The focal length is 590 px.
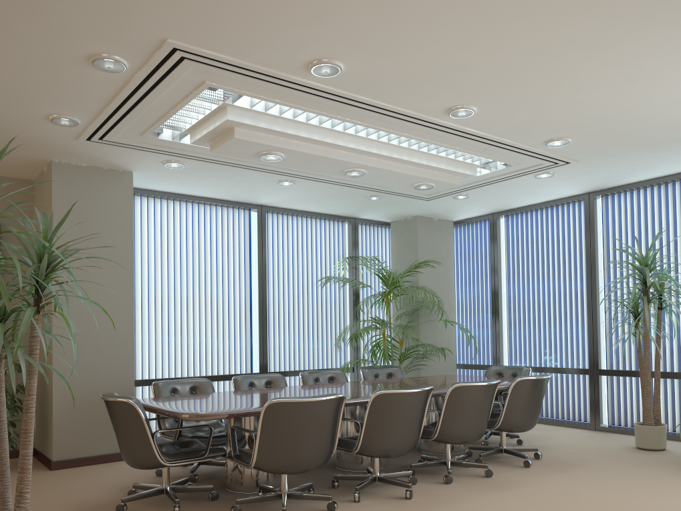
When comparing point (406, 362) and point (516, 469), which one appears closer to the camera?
point (516, 469)

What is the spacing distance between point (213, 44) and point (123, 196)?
10.1 ft

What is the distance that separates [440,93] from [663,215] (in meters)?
4.02

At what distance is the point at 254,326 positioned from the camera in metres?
7.92

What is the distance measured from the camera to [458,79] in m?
4.29

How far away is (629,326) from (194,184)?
5.54 m

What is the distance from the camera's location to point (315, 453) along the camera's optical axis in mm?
3973

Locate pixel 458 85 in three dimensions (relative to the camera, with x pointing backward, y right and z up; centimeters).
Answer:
(-438, 84, 121)

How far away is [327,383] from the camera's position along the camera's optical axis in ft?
20.4

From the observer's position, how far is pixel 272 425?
12.6ft

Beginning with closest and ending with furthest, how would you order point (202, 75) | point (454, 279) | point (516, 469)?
point (202, 75) < point (516, 469) < point (454, 279)

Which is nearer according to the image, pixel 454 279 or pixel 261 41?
pixel 261 41

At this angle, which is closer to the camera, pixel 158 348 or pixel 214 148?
pixel 214 148

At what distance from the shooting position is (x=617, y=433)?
707cm

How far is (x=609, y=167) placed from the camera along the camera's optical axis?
6.56 m

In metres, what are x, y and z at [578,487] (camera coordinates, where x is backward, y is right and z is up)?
(-4.62, 1.93, -1.88)

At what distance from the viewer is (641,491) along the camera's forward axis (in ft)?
14.7

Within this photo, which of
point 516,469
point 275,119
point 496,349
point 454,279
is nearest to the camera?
point 275,119

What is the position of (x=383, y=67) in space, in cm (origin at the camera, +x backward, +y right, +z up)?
(-407, 29, 124)

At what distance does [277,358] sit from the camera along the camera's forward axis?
318 inches

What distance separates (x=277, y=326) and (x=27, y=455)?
596 cm

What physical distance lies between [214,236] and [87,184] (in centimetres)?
194

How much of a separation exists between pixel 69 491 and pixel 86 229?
2.59m
